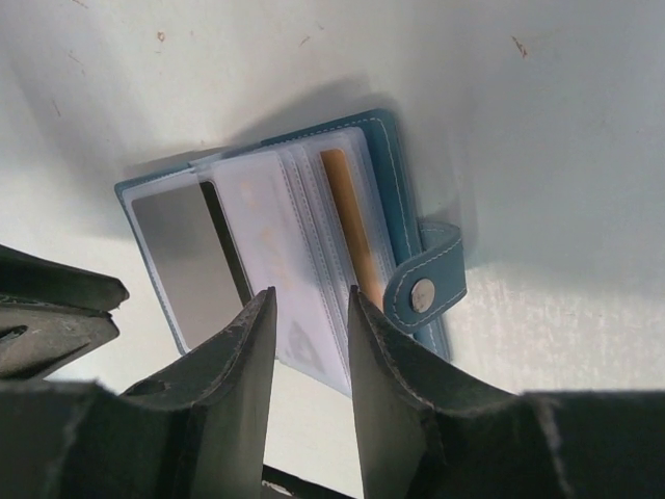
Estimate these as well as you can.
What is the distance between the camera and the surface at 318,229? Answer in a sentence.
Along the camera's viewing axis, the surface at 318,229 is 0.151 metres out.
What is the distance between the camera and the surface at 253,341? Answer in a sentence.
Along the camera's viewing axis, the surface at 253,341 is 0.097 metres out.
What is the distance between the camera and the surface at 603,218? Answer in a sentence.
Along the camera's viewing axis, the surface at 603,218 is 0.130 metres out.
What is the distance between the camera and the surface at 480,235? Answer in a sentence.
Along the camera's viewing axis, the surface at 480,235 is 0.150 metres out.
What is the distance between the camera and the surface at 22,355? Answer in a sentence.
Along the camera's viewing axis, the surface at 22,355 is 0.187 metres out.
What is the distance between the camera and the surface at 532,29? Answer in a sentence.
Along the camera's viewing axis, the surface at 532,29 is 0.121 metres out.
